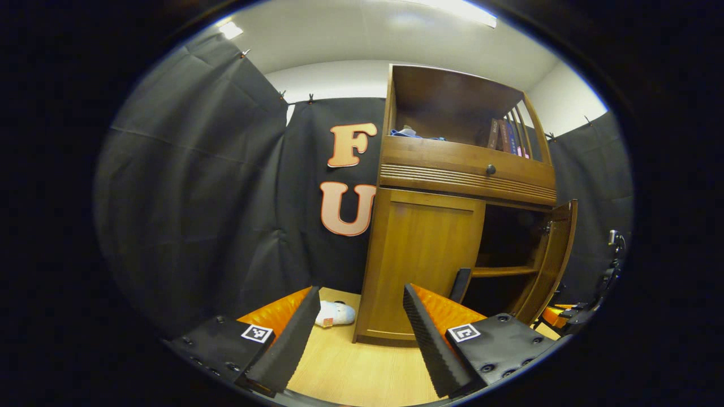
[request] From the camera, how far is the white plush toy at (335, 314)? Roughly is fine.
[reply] 580 mm
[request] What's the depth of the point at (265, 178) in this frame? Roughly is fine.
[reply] 936 mm
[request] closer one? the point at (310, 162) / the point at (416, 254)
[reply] The point at (416, 254)
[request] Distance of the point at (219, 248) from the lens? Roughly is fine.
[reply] 596 mm
